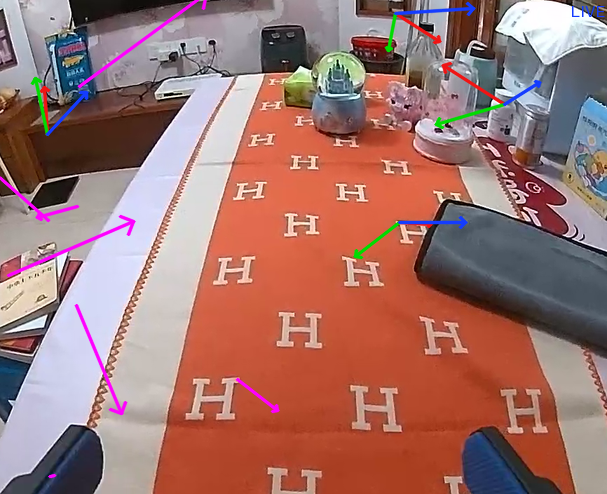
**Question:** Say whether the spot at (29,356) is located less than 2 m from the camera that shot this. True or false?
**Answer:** true

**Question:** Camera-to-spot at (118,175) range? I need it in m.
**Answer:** 2.3 m

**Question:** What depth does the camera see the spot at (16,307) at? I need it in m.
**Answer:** 0.7 m

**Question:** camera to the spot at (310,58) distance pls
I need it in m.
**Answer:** 2.3 m

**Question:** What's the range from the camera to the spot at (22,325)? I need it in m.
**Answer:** 0.7 m

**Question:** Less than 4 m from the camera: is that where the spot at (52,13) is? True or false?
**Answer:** true

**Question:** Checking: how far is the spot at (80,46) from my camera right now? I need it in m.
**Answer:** 2.1 m

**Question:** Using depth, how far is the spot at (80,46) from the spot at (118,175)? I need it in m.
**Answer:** 0.9 m

